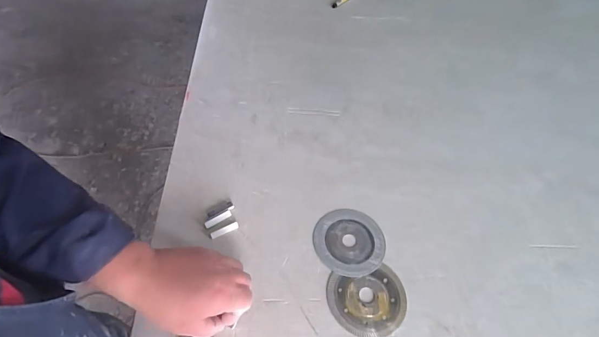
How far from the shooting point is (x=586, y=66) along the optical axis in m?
0.734

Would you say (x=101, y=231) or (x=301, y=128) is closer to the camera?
(x=101, y=231)

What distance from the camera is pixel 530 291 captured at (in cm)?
49.0

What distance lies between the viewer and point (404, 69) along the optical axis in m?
0.716

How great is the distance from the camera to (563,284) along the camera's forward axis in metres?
0.500

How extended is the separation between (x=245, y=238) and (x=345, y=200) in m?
0.158

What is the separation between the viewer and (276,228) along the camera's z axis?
0.513 meters

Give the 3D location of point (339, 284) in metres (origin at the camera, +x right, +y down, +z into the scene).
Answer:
(0.051, 0.148, 0.476)

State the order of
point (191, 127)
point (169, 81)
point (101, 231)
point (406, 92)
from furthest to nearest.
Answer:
point (169, 81) → point (406, 92) → point (191, 127) → point (101, 231)

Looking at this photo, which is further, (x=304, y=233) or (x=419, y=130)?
(x=419, y=130)

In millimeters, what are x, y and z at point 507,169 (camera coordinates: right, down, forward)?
(327, 2, 594)

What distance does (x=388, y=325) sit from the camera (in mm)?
452

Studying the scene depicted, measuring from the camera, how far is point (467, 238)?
525 mm

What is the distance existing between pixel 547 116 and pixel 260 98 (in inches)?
19.92

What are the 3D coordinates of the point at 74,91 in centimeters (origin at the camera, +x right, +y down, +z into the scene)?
(-118.0, -40.2, 189.7)

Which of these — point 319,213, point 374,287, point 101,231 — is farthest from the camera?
point 319,213

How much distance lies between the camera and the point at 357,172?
0.581 m

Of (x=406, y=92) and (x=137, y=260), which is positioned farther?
(x=406, y=92)

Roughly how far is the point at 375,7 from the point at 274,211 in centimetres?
55.0

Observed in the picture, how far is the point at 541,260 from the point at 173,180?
529 millimetres

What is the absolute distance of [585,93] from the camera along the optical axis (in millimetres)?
698

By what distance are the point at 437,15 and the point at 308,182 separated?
526 millimetres

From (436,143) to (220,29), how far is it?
482mm
